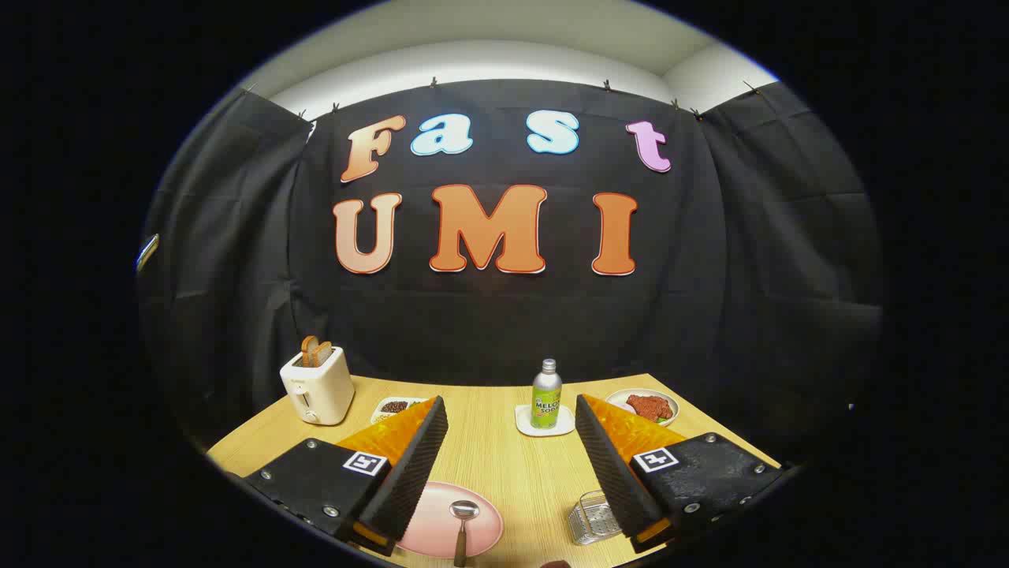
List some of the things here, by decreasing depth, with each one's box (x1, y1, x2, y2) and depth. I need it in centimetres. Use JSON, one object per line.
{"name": "orange letter", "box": [591, 192, 637, 276], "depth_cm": 77.5}
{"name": "orange letter", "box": [333, 193, 402, 274], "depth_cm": 75.7}
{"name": "orange letter", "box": [429, 185, 547, 274], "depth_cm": 75.1}
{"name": "light blue letter", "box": [527, 110, 579, 154], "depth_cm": 72.1}
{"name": "light blue letter", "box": [411, 114, 473, 155], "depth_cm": 71.5}
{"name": "orange letter", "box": [341, 115, 406, 183], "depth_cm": 71.5}
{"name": "plate of food", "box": [370, 397, 427, 424], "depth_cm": 52.5}
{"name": "white square dish", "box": [515, 405, 575, 437], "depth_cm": 50.4}
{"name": "plate of food", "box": [606, 388, 679, 426], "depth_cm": 48.4}
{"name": "bread slice", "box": [309, 342, 333, 367], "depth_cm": 47.3}
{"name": "green bottle", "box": [531, 359, 562, 429], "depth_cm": 47.1}
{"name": "white toaster", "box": [280, 346, 355, 425], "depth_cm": 39.6}

